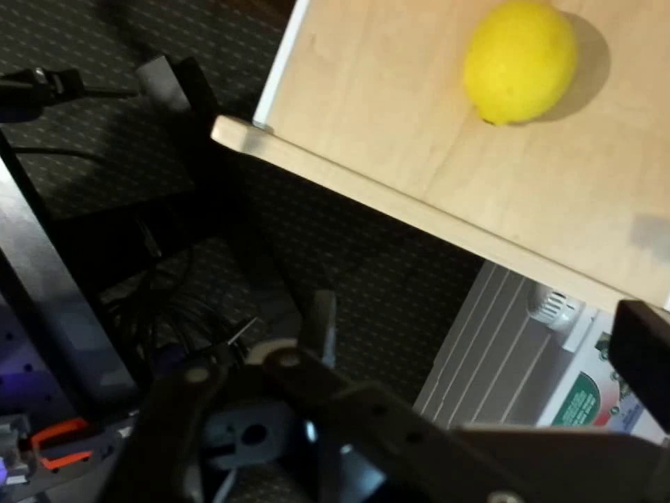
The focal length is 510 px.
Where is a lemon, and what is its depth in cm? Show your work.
Location: (518, 62)
Edge pixels: (463, 62), (576, 62)
Size in the image = 576 − 463 = 113 px
Actual size ≈ 7.0 cm
Depth = focal length × actual size / size in the image = 510 × 7.0 / 113 = 31.6 cm
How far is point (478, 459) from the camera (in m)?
0.077
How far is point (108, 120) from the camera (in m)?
1.074
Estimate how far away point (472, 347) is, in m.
0.853
